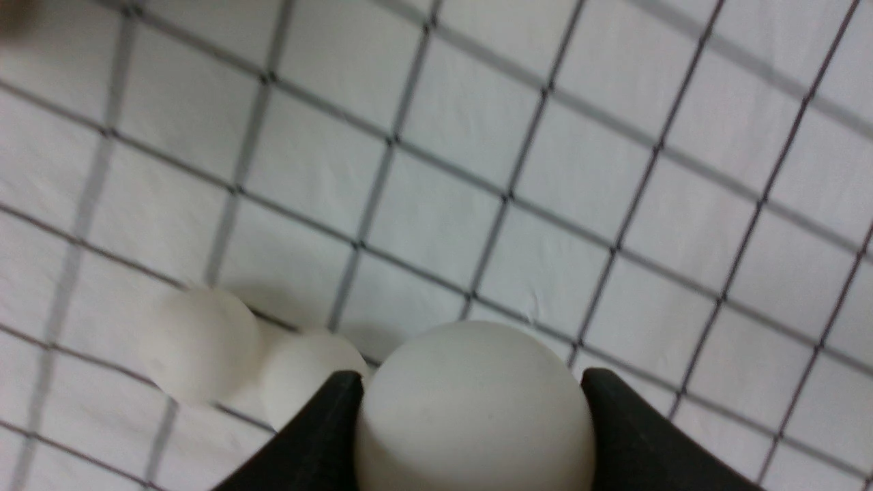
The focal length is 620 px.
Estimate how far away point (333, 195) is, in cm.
23.4
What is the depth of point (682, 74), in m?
0.231
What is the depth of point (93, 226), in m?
0.231
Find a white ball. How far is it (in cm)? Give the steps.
Position in the image: (474, 417)
Endpoints: (361, 406), (586, 406)
Size in pixels = 586 − 361 = 225 px
Actual size ≈ 3.6 cm
Depth = focal length × actual size / size in pixels = 620 × 3.6 / 225 = 9.9 cm
